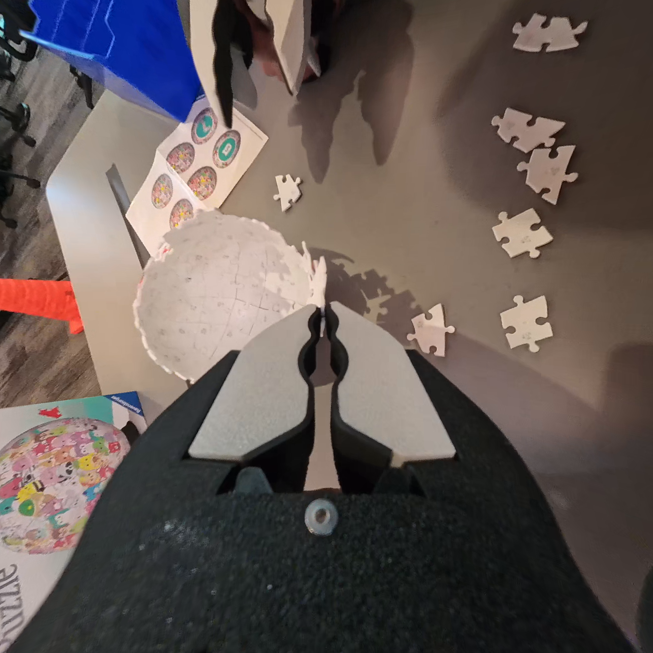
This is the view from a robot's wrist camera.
Input: How far is the surface at <586, 324> from where the picture was taken, in cm?
Output: roughly 17.9 centimeters
Input: From the viewpoint of this shot, is the surface at <322, 444> under 33 centimeters away?
Output: yep
Input: Camera-to-surface at <174, 128> range, in cm?
Output: roughly 36.7 centimeters
Input: Camera distance of the surface at <633, 213>, in cm?
Output: roughly 17.3 centimeters
